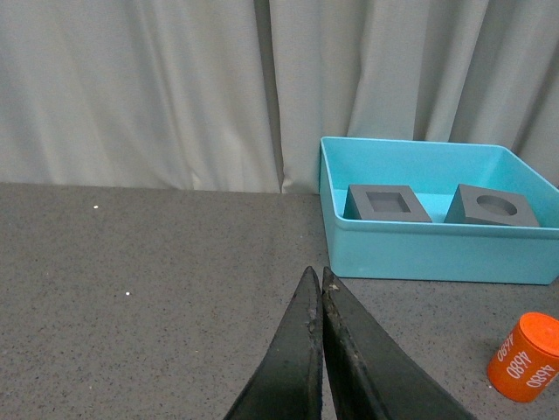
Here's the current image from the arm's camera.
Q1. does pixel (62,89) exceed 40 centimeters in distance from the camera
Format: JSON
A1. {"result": true}

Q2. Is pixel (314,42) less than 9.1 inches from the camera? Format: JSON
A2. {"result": false}

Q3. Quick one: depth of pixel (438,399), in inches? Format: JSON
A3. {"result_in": 2.3}

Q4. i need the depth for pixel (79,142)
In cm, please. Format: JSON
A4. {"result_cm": 58.2}

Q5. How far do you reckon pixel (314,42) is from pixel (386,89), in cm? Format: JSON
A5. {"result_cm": 13.5}

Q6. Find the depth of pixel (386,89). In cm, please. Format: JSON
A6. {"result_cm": 53.0}

